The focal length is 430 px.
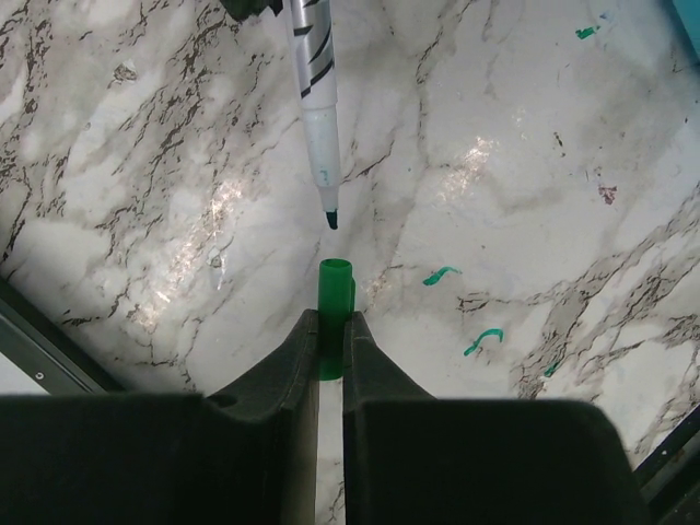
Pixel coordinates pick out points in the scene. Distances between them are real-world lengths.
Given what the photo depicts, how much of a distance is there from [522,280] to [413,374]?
5.9 cm

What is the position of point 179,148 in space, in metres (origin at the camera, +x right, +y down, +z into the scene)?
(-0.061, -0.042, 0.150)

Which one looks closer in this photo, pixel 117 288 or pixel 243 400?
pixel 243 400

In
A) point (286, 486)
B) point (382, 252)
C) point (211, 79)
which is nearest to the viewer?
point (286, 486)

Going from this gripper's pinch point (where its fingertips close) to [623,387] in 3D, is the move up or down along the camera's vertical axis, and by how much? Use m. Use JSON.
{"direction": "down", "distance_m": 0.036}

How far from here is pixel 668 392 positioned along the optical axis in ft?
0.643

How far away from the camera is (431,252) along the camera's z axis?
16.8 cm

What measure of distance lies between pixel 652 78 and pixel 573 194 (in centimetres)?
5.1

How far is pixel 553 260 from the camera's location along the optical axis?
0.175 m

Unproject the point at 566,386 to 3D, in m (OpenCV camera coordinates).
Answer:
(0.095, 0.053, 0.190)

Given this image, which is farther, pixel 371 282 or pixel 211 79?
pixel 371 282

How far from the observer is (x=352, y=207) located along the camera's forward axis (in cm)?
16.1

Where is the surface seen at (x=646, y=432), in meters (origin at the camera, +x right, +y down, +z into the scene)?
(0.139, 0.078, 0.200)

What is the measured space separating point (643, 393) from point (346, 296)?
15.4cm

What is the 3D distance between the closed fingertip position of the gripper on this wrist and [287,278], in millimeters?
29

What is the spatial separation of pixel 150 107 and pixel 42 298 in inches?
3.20

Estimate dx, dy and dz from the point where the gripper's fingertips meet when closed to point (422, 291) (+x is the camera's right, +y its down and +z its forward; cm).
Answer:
(3.4, -0.9, 2.3)

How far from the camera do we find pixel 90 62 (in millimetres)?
141

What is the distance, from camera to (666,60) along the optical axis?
160 millimetres

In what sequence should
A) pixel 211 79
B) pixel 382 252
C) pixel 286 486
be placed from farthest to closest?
pixel 382 252 > pixel 211 79 > pixel 286 486

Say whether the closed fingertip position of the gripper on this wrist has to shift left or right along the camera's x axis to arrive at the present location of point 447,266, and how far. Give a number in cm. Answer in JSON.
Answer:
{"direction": "right", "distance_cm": 4.4}

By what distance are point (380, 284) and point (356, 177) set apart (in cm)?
4.3

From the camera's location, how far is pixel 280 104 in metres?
0.150

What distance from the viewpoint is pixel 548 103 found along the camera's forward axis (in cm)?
15.9

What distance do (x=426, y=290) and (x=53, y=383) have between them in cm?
13.7

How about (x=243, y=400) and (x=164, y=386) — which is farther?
(x=164, y=386)

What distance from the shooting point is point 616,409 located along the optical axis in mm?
195
